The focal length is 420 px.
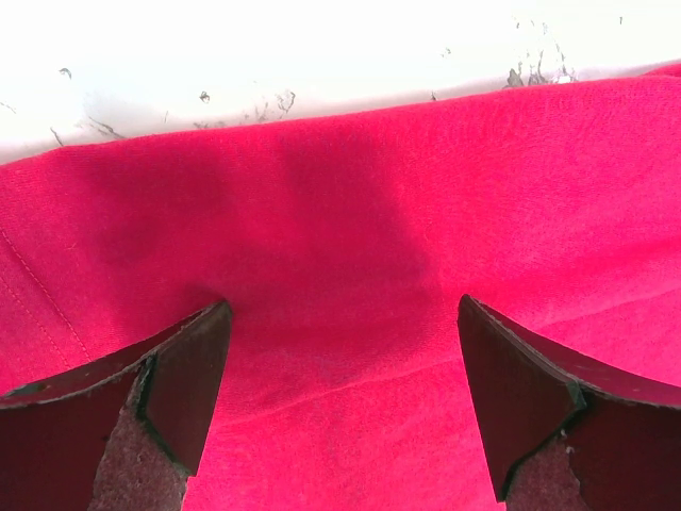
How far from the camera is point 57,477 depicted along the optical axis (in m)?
0.063

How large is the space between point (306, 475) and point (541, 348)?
12.9cm

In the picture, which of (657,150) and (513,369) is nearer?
(513,369)

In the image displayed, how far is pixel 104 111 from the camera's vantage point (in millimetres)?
125

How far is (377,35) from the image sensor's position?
132 mm

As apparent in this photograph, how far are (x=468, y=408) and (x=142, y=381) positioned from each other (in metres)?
0.146

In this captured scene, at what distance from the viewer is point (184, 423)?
10.7cm

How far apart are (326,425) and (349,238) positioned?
0.271 feet

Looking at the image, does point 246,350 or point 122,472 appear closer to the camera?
point 122,472

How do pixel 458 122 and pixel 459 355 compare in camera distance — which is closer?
pixel 458 122

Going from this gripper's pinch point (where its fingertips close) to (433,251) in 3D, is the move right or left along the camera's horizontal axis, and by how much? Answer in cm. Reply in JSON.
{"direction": "right", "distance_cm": 3.3}

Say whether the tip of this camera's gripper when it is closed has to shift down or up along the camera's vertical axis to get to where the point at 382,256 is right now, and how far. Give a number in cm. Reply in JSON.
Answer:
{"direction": "up", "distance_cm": 1.9}

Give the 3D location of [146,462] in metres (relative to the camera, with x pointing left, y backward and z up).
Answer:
(0.043, -0.088, -0.044)

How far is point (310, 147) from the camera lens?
130 mm

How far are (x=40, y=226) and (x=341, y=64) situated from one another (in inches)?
4.13

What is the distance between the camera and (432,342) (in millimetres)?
160

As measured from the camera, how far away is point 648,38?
0.491 ft

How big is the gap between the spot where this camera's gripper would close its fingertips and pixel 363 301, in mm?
10

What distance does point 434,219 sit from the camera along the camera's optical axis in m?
0.148

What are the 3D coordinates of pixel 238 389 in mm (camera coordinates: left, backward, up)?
(39, -152, -48)

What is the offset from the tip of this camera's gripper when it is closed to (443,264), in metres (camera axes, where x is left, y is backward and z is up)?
(-0.038, -0.006, 0.016)

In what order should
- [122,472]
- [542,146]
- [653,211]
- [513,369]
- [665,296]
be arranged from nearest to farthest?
1. [122,472]
2. [513,369]
3. [542,146]
4. [653,211]
5. [665,296]

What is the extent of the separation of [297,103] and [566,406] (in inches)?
4.42

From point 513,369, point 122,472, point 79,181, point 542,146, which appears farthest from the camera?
point 542,146

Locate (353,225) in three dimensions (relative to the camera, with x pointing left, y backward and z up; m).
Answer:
(-0.002, -0.143, 0.011)

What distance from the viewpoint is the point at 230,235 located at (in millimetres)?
137

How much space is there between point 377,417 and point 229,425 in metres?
0.061
